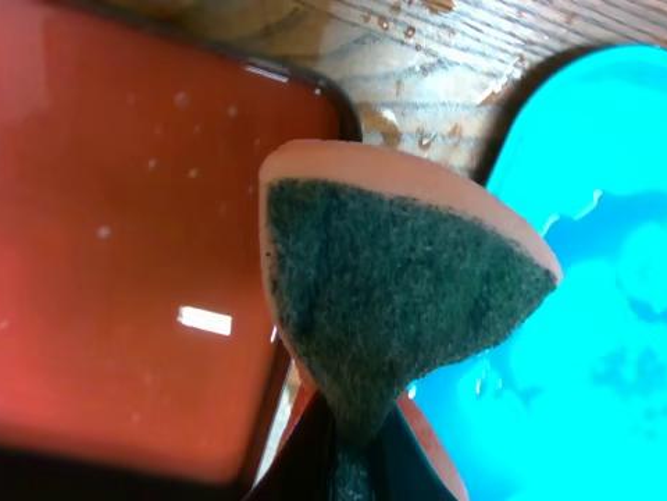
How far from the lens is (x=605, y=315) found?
0.802 ft

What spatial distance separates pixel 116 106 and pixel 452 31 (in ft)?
0.490

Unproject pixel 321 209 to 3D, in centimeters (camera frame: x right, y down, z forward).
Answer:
(-0.2, -0.7, 7.5)

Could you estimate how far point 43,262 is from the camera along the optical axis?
233 mm

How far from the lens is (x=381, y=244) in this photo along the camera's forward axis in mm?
74

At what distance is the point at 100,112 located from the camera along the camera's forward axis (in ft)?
0.659

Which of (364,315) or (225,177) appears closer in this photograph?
(364,315)

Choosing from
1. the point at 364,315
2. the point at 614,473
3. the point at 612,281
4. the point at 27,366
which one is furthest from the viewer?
the point at 614,473

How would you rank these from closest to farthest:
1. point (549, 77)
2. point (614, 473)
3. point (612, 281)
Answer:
point (549, 77), point (612, 281), point (614, 473)

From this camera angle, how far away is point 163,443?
0.284 meters

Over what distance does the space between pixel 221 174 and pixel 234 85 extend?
0.040 meters

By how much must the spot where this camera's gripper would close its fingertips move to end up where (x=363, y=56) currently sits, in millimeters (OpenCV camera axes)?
(11, -118, 100)

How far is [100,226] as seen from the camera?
22.4 centimetres

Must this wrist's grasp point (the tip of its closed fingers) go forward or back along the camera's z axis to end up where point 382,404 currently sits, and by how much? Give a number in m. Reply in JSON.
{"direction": "back", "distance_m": 0.020}

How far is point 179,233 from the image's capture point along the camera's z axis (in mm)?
226

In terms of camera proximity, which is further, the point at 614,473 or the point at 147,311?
the point at 614,473

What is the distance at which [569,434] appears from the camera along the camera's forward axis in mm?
282

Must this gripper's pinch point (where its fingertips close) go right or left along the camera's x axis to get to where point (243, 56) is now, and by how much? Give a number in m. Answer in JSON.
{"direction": "left", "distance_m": 0.041}

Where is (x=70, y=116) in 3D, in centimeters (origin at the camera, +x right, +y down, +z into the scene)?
(-11.6, -5.9, 20.2)

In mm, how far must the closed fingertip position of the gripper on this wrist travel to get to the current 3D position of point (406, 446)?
29

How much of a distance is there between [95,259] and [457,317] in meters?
0.212

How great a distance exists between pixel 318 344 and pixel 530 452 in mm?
276

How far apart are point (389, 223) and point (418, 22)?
151mm

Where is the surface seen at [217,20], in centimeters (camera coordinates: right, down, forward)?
(-4.8, -9.6, 19.0)

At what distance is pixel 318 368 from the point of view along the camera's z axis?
0.250ft

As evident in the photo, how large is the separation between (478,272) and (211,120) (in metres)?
0.162

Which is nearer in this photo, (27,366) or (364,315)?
(364,315)
